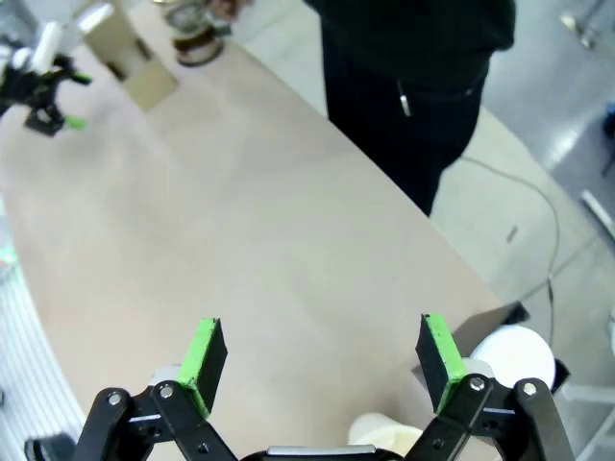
sensor-to-surface at column 547, row 305 distance:
126.3 cm
depth at the surface at column 219, row 248:
48.8 cm
depth to the surface at column 139, row 209:
51.5 cm
camera range to the surface at column 300, row 394:
42.2 cm
the surface at column 370, row 252 depth from viewpoint:
47.4 cm
range to the surface at column 227, row 171:
52.3 cm
